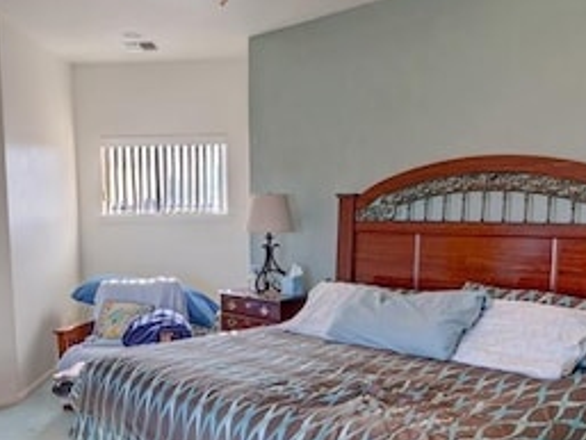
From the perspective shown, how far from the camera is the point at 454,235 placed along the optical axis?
4.03 meters

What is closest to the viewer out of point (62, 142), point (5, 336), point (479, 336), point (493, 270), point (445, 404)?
point (445, 404)

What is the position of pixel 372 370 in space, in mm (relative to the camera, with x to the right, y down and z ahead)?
(344, 674, 2946)

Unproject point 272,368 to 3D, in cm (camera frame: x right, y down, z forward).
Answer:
(-10, 66, 289)

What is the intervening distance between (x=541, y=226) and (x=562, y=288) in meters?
0.34

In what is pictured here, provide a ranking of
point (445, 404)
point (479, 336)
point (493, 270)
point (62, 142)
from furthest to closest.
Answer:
point (62, 142) → point (493, 270) → point (479, 336) → point (445, 404)

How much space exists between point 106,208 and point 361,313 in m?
3.55

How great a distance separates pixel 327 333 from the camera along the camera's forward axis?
3575 mm

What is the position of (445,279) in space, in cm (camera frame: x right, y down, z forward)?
(89, 37, 406)

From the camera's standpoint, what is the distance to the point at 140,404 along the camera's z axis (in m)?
2.70

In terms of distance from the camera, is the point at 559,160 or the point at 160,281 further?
the point at 160,281

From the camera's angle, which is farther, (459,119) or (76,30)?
(76,30)

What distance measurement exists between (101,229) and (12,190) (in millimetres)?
1614

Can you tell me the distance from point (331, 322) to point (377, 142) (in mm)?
1429

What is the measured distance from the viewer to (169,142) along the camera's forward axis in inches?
244

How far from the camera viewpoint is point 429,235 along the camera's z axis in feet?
13.6

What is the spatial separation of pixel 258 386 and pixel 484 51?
2.45 meters

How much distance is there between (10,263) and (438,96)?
10.1 feet

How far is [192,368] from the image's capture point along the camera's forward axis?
9.21 feet

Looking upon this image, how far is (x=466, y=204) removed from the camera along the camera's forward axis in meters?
4.06

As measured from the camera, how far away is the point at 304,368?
2.92 m

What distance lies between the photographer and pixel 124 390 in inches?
111

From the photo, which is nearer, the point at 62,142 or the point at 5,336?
the point at 5,336
